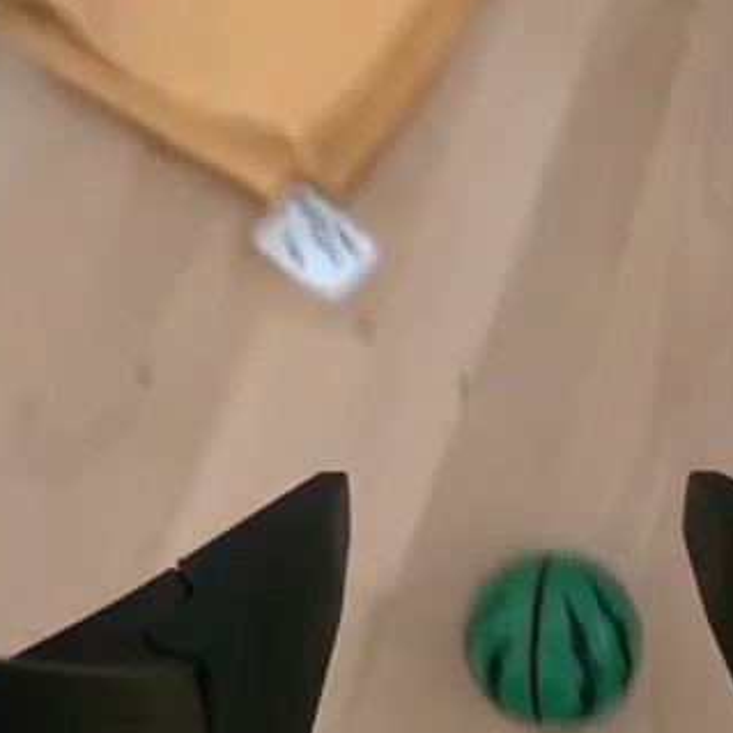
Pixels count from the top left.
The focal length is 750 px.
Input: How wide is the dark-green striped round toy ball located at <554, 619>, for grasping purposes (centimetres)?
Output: 5.9 centimetres
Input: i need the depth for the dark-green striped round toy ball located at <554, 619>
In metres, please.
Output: 0.250 metres
